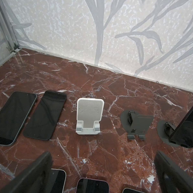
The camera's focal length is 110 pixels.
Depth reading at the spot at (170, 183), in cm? Maybe 7.2 centimeters.
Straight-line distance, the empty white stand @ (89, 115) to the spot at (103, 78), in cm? Around 21.5 centimeters.
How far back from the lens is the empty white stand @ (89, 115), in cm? That's 28.4 centimeters.
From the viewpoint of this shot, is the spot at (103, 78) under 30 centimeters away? no
